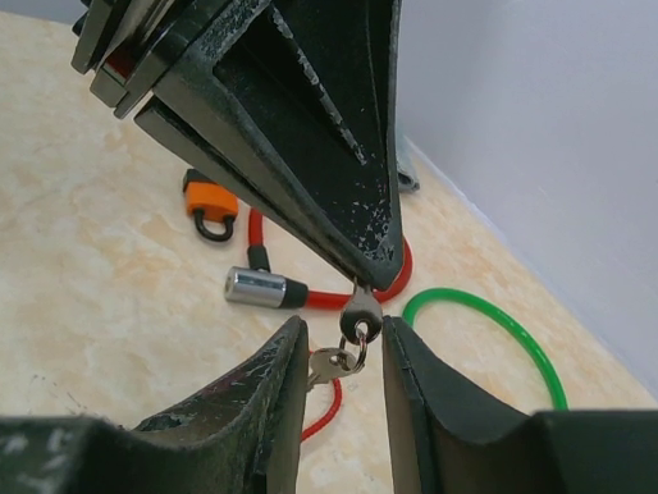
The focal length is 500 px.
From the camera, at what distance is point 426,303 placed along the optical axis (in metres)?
0.49

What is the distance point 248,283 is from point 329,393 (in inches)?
3.84

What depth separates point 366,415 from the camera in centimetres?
35.4

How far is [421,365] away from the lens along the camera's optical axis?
3.99 inches

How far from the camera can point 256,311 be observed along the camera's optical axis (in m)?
0.38

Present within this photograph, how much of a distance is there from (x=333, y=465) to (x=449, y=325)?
214 millimetres

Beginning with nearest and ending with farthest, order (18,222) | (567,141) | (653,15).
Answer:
(18,222) < (653,15) < (567,141)

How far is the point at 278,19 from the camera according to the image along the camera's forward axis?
10.7cm

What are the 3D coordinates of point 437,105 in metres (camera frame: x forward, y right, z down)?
(0.747, 0.163, -0.211)

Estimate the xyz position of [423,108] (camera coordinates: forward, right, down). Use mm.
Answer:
(765, 145, -212)

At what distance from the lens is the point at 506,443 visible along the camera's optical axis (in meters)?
0.04

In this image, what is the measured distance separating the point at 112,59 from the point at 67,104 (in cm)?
40.1

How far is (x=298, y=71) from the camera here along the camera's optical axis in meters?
0.12

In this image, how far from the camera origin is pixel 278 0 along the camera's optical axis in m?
0.12

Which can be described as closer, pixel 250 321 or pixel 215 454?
pixel 215 454

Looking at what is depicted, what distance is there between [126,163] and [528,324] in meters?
0.44

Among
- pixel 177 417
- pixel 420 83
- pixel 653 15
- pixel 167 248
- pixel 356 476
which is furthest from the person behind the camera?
pixel 420 83

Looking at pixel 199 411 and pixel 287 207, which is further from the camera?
pixel 287 207

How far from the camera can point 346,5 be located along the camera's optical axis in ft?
0.42

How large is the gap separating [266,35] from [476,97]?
650 millimetres

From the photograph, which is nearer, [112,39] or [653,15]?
[112,39]

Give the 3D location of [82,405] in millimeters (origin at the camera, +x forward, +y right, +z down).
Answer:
(272, -131, 85)

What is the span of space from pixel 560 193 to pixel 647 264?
0.440ft
